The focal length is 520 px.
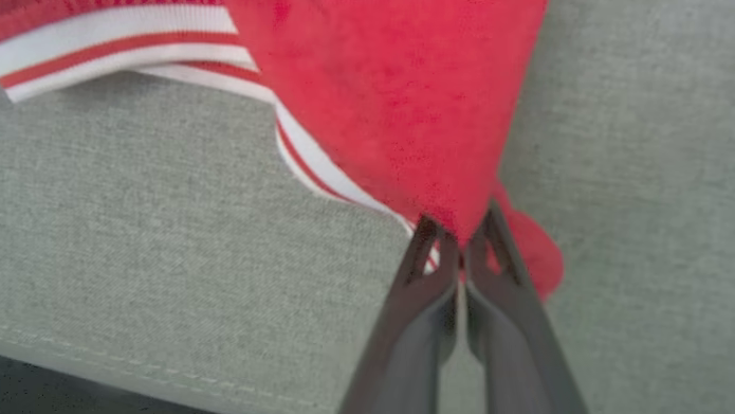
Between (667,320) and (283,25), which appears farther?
(667,320)

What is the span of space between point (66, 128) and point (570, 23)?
157mm

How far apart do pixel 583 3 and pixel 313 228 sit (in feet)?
0.33

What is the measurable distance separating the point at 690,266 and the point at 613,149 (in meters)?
0.04

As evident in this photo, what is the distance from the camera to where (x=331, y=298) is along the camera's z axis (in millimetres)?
161

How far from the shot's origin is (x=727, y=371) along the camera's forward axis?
0.470 feet

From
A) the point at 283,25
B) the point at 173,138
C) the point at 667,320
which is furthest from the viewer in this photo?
the point at 173,138

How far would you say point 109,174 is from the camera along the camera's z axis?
0.17 metres

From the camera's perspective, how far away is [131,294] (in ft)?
0.58

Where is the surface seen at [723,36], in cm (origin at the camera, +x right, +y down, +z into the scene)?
(9.9, -4.8, 12.7)

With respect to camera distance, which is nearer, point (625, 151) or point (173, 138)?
point (625, 151)

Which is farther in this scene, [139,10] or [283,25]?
[139,10]

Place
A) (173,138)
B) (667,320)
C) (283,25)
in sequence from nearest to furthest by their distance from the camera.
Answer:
1. (283,25)
2. (667,320)
3. (173,138)

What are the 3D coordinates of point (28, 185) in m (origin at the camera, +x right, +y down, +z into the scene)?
(-0.105, -0.007, 0.178)

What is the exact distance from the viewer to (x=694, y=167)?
0.440 ft

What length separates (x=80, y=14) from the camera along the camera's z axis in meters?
0.15

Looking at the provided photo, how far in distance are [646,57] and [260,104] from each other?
113 mm

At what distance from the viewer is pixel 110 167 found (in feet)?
0.56

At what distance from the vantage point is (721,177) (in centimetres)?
13.2

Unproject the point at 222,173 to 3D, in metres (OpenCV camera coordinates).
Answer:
(-0.042, -0.011, 0.163)

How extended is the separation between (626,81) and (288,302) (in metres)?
0.12

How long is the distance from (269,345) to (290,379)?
0.040ft

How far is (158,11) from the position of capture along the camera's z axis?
0.15 m
